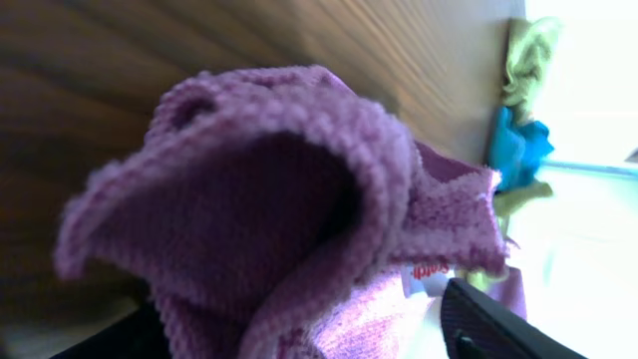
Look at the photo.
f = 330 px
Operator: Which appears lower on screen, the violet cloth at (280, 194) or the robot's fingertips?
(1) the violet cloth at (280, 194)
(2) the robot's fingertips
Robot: 2
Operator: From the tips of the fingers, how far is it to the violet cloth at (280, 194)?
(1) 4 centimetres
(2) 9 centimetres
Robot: 1
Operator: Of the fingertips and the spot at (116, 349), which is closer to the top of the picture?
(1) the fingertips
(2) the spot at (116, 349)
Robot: 1
